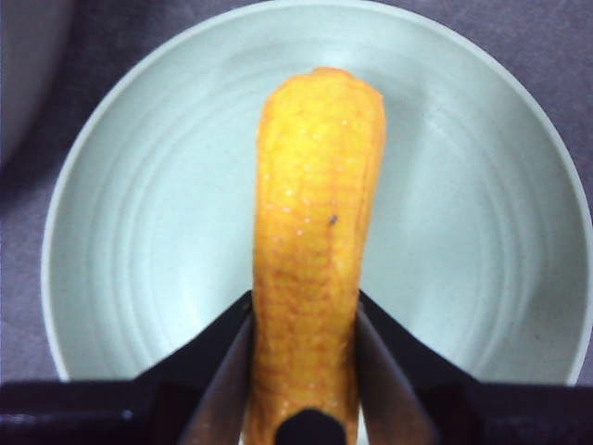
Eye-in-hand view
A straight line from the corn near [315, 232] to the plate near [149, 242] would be 101 mm long.
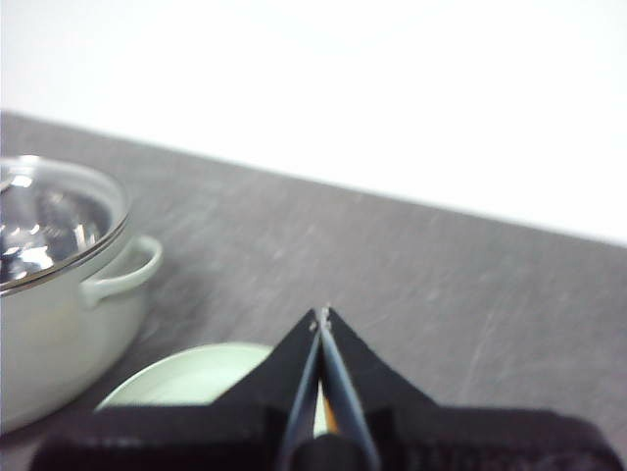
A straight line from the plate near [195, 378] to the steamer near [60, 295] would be 137 mm long.
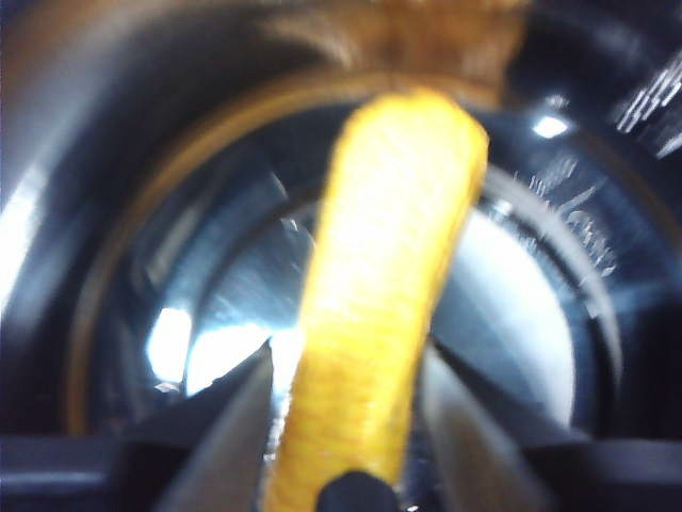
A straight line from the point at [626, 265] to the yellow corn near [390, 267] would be 93 mm long.
